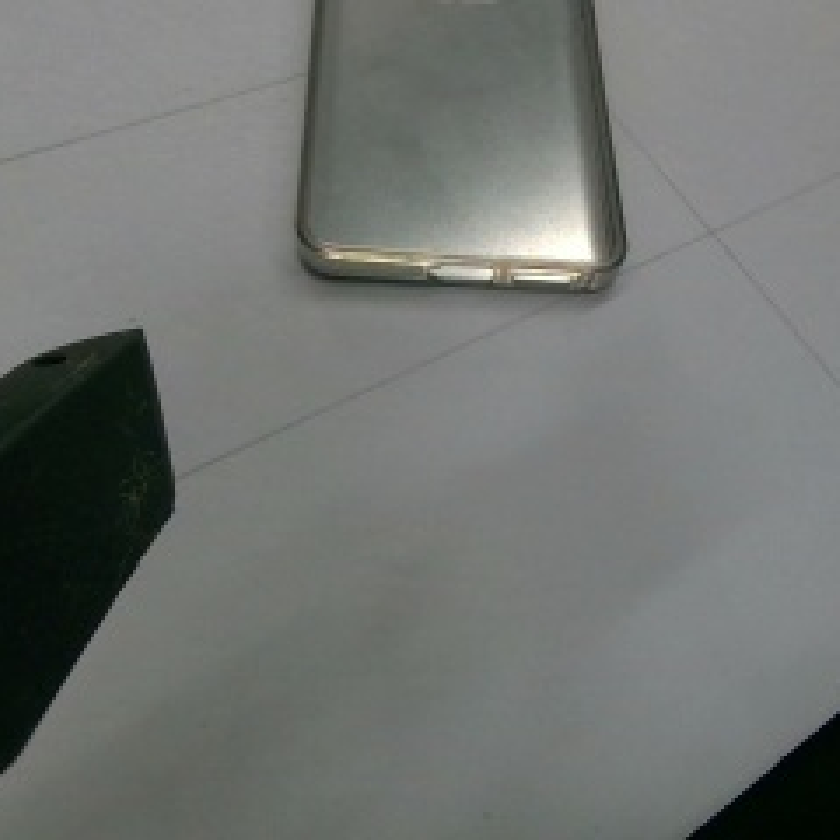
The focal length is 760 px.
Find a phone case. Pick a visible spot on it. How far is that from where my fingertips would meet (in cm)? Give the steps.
Where the fingertips would meet: pixel (530, 387), depth: about 10.8 cm
Phone case: pixel (456, 155), depth: about 20.2 cm
Forward = object depth - fingertip depth = 20.2 - 10.8 = 9.4 cm
Right of the fingertips: about -1.6 cm
Down from the fingertips: about -6.6 cm
Straight-line distance = sqrt(forward^2 + right^2 + down^2) = sqrt(9.4^2 + (-1.6)^2 + (-6.6)^2) = 11.6 cm
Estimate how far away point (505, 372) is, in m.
0.176
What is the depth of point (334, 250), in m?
0.181
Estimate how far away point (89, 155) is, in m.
0.184
